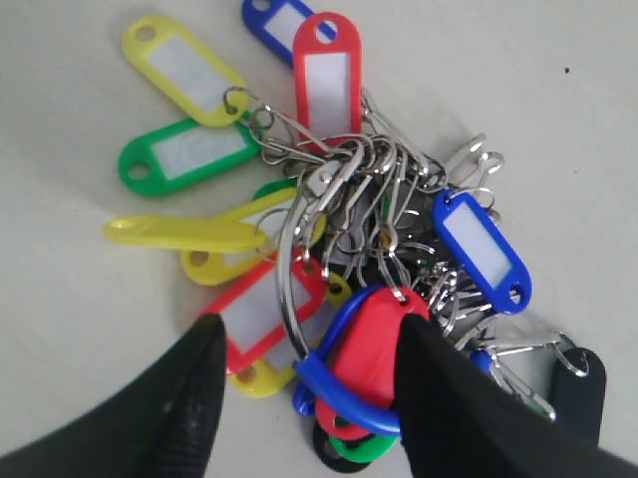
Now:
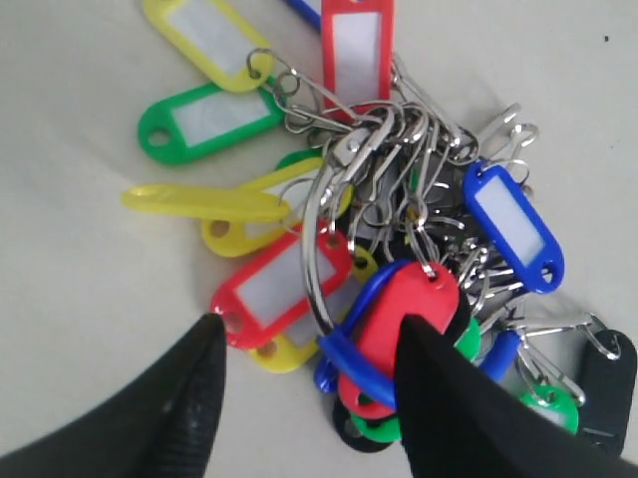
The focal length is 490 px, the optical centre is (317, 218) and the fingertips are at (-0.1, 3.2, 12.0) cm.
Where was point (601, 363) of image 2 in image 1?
[570, 381]
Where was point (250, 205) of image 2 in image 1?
[228, 235]
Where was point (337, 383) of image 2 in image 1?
[315, 407]
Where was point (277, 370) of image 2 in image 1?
[257, 395]
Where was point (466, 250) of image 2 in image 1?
[435, 274]
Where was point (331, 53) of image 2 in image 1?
[304, 91]
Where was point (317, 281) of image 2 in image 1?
[292, 305]
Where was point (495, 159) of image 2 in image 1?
[463, 187]
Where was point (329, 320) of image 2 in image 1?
[304, 344]
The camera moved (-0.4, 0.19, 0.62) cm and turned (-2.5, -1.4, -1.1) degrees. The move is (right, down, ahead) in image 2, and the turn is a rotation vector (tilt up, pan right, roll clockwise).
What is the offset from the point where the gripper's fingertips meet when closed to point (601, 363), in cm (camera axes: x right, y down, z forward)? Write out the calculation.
Match in image 1: (570, 381)
Lens distortion: small
With the camera's turn undone = (570, 381) rotated by (2.5, 1.4, 1.1) degrees = (579, 364)
Shift in x = 579 − 601 = -22 px
Pixels from centre = 579 − 317 = 262 px
Depth = (focal length × move right − pixels from centre × move ahead) / shift = (490 × (-0.4) − 262 × 0.62) / (-22) = (-196 − 162.44) / (-22) = -358.44 / (-22) = 16.3 cm
Right of the camera = (x − centre x) × depth / focal length = (601 − 317) × 16.3 / 490 = 9.4 cm
Down from the camera = (y − centre y) × depth / focal length = (363 − 218) × 16.3 / 490 = 4.8 cm
From the fingertips = (right, down, depth) − fingertips = (9.4, 4.8, 16.3) − (-0.1, 3.2, 12.0) = (9.5, 1.6, 4.3) cm
Between the fingers? no
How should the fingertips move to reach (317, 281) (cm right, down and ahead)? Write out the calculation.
Match in image 1: (292, 305)
Lens distortion: small
With the camera's turn undone = (292, 305) rotated by (2.5, 1.4, 1.1) degrees = (303, 283)
Shift in x = 303 − 317 = -14 px
Pixels from centre = 303 − 317 = -14 px
Depth = (focal length × move right − pixels from centre × move ahead) / shift = (490 × (-0.4) − (-14) × 0.62) / (-14) = (-196 − (-8.68)) / (-14) = -187.32 / (-14) = 13.4 cm
Right of the camera = (x − centre x) × depth / focal length = (317 − 317) × 13.4 / 490 = 0.0 cm
Down from the camera = (y − centre y) × depth / focal length = (281 − 218) × 13.4 / 490 = 1.7 cm
From the fingertips = (right, down, depth) − fingertips = (0.0, 1.7, 13.4) − (-0.1, 3.2, 12.0) = (0.1, -1.5, 1.4) cm
Between the fingers? no
